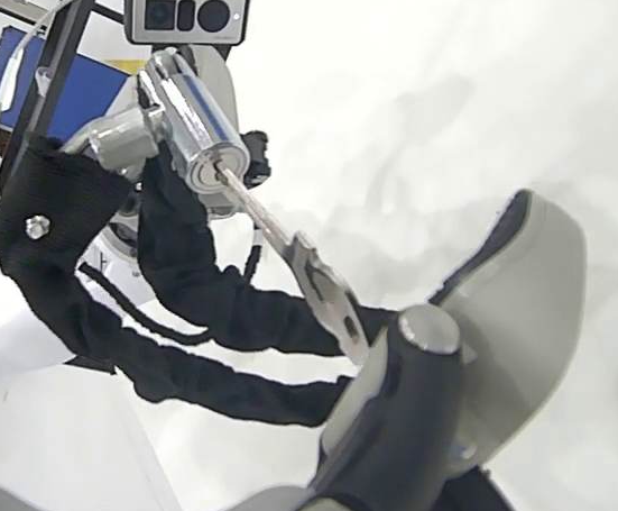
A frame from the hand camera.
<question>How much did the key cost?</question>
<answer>The photo can't tell.</answer>
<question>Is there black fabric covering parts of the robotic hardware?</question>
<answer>Yes, black fabric sleeves cover parts of it.</answer>
<question>When you look at this picture and think about how far things are from the camera, which would you say is nearer, the silver lock cylinder at x=192, y=129 or the surface at x=36, y=454?</question>
<answer>silver lock cylinder at x=192, y=129</answer>
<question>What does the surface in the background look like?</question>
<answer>It is a plain, whitish surface with faint grey patches.</answer>
